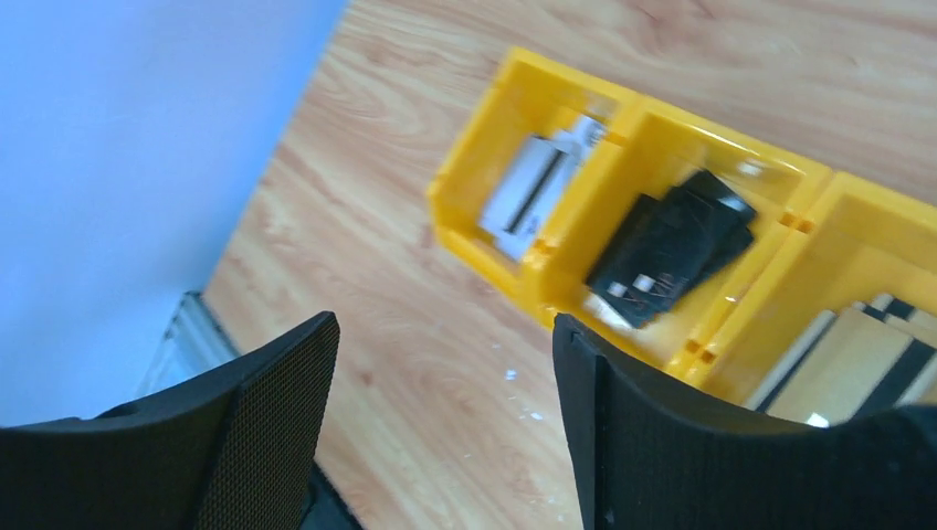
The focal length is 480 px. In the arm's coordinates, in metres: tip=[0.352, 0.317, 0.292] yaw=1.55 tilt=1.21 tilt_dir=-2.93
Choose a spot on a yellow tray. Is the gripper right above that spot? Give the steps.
Yellow tray: pixel (844, 247)
Where the gripper would land: (636, 369)
Gap right in the image ≈ 0.139 m
Gap up in the image ≈ 0.069 m
Image right, in the arm's axes = (cos(yaw), sin(yaw)) = (cos(1.55), sin(1.55)) = (0.021, 1.000)
Image up, in the arm's axes = (-sin(yaw), cos(yaw)) = (-1.000, 0.021)
Move = gap right × image right + gap up × image up = 0.139 × (0.021, 1.000) + 0.069 × (-1.000, 0.021) = (-0.066, 0.140) m
New position = tip + move = (0.352, 0.317) + (-0.066, 0.140) = (0.286, 0.457) m
Length of the move = √((-0.066)² + 0.140²) = 0.155 m
Lined up (within 0.02 m)? 0.155 ≥ 0.02, so no
